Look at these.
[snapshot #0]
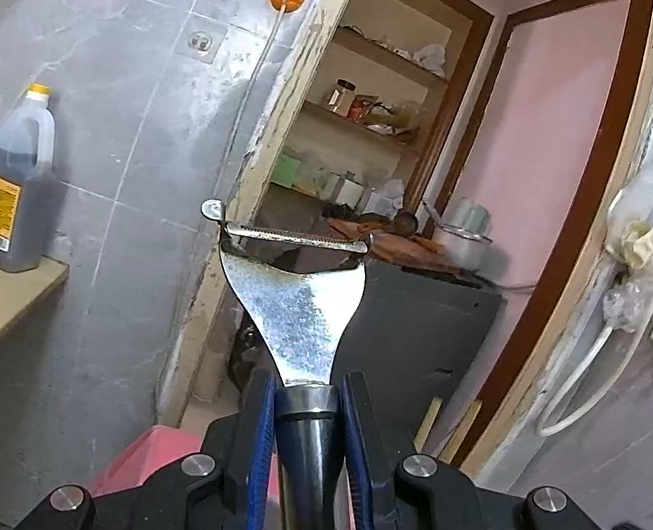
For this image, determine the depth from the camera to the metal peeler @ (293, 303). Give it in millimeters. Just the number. 130
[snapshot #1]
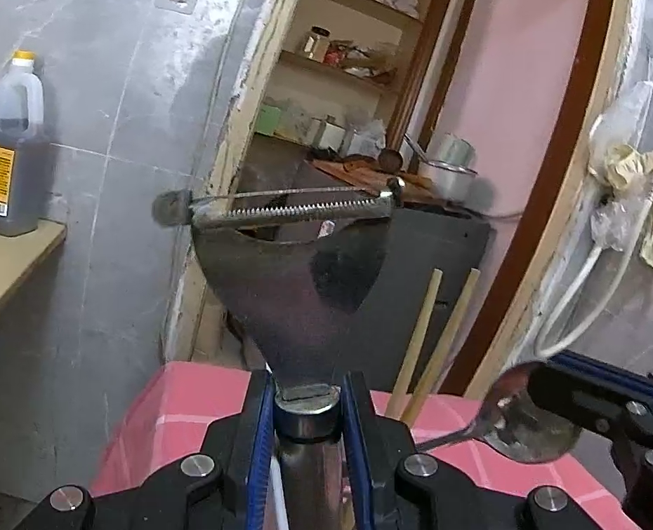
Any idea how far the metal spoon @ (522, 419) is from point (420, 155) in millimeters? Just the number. 1262
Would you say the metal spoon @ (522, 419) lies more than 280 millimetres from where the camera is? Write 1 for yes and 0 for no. 0
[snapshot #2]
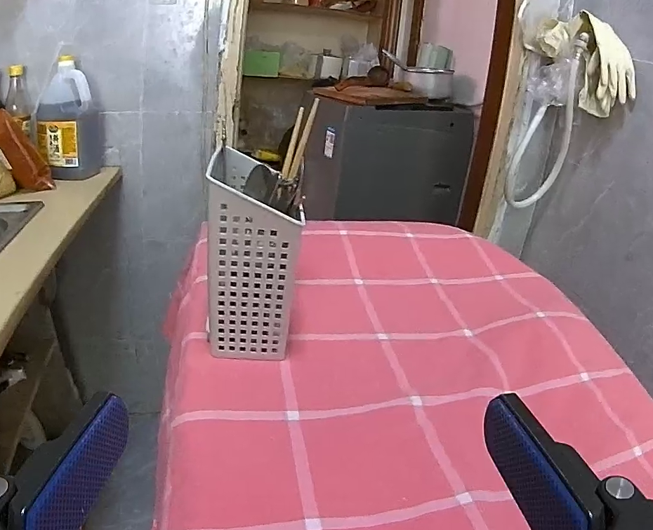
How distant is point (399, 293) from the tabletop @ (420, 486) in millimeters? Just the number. 286
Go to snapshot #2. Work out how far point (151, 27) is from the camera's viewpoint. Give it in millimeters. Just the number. 735
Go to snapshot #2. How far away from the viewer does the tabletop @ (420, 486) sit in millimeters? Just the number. 266
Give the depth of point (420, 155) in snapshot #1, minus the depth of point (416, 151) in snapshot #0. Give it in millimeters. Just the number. -688
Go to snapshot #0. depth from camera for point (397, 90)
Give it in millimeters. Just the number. 1996
